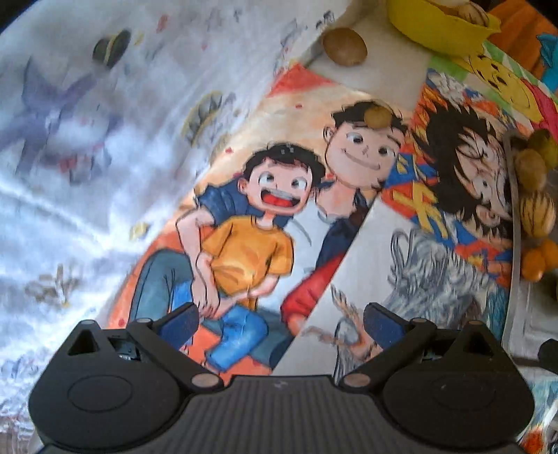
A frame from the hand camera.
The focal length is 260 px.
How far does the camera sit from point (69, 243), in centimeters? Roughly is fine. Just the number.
10

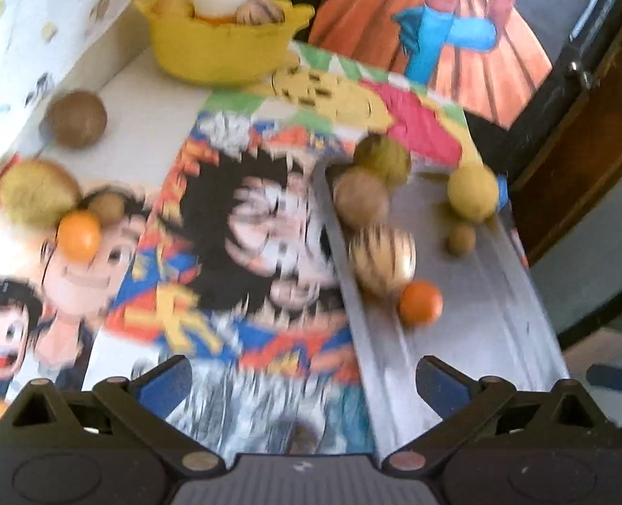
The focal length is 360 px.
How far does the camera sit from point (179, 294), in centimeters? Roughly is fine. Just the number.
22

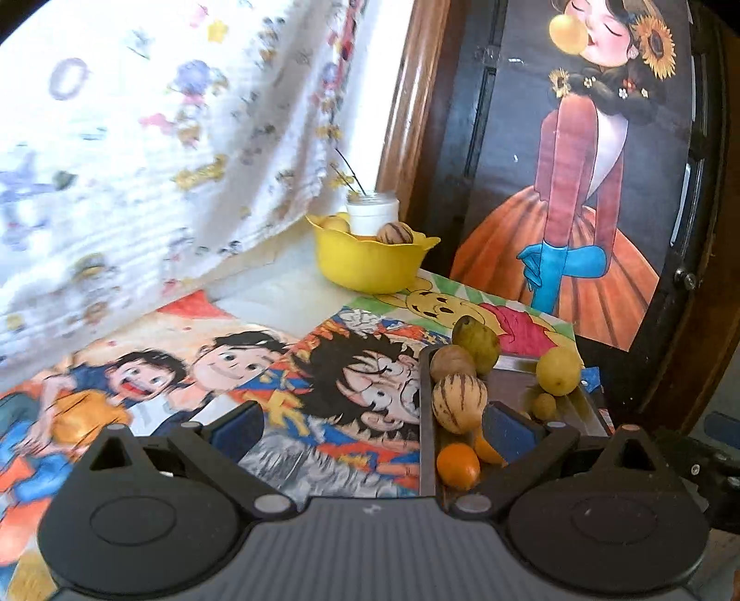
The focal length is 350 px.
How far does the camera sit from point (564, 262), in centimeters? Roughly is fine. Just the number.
78

